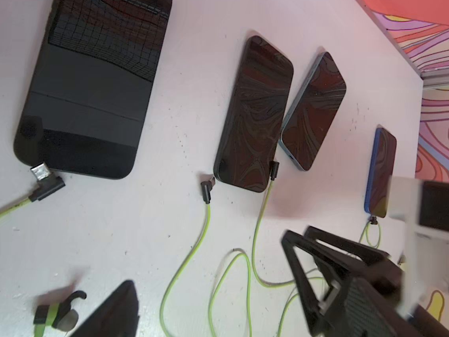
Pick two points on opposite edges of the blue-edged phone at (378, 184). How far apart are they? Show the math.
Actual span ≈ 14.9 cm
Opposite edges: (374, 215), (387, 130)
Span in pixels = √((387 − 374)² + (215 − 130)²) = 86 px
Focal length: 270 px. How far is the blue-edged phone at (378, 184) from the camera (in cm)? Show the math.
Depth = focal length × actual span ÷ span in pixels = 270 × 14.9 ÷ 86 = 46.8 cm
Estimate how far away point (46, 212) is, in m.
0.17
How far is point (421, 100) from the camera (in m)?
0.63
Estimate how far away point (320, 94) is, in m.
0.36
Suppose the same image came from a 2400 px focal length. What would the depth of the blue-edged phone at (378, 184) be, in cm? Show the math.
Depth = focal length × actual span ÷ span in pixels = 2400 × 14.9 ÷ 86 = 415.8 cm
